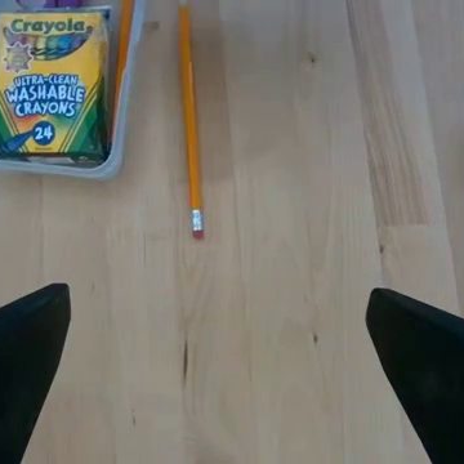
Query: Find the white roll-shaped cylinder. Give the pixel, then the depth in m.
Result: not found
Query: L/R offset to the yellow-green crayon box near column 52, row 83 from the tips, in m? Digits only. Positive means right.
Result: -0.096
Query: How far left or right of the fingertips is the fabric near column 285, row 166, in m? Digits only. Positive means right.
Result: not in view
